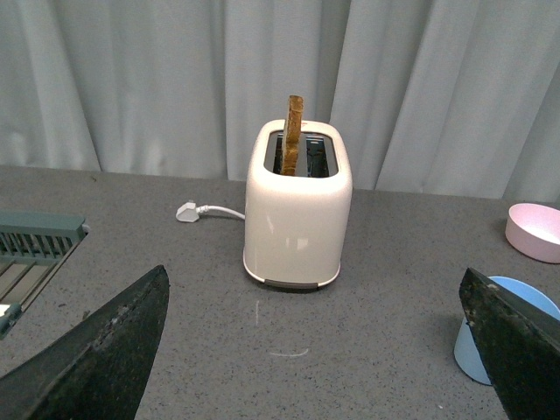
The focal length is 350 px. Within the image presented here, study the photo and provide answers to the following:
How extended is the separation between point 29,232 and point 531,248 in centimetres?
81.1

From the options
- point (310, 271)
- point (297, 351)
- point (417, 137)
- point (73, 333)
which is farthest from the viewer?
point (417, 137)

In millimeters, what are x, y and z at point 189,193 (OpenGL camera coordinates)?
(-174, 41, -675)

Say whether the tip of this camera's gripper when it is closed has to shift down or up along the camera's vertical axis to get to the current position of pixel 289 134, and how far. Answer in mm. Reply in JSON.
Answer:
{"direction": "up", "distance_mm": 110}

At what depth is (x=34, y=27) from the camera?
581 mm

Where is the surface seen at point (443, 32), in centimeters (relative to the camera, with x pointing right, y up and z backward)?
(25.8, 28.8, -54.6)

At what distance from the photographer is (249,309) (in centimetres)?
44.5

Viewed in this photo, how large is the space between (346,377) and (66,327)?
0.33 metres

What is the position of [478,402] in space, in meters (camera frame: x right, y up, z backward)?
(0.207, -0.195, -0.360)

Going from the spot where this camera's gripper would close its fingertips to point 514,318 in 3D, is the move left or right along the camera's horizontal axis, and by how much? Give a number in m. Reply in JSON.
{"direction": "right", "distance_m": 0.043}

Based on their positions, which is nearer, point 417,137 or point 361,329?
point 361,329

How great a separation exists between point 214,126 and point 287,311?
0.40 m

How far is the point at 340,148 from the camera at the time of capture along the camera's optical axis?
481mm

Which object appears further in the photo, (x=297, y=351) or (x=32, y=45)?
(x=32, y=45)

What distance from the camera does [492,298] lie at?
0.09 metres

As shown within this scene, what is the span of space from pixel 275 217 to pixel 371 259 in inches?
8.20

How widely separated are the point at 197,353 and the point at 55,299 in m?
0.21

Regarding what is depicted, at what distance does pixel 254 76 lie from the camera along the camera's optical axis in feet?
2.03

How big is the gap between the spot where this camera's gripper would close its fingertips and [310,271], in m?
0.35

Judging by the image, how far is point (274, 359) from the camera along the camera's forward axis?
0.39m

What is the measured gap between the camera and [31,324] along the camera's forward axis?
1.347 feet

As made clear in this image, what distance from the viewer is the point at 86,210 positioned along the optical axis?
61.4cm

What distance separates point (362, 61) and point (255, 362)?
498 mm

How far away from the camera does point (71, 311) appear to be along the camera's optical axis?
430 millimetres

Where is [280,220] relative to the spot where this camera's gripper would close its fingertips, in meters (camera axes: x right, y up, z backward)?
(-0.009, 0.013, -0.307)

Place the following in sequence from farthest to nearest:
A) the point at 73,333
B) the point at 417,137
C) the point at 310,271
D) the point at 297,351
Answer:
1. the point at 417,137
2. the point at 310,271
3. the point at 297,351
4. the point at 73,333
